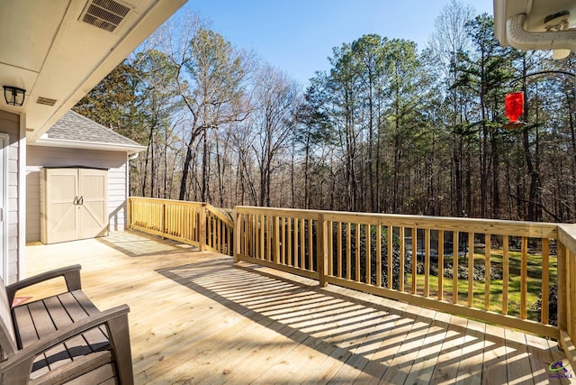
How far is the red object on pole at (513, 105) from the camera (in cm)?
258.8
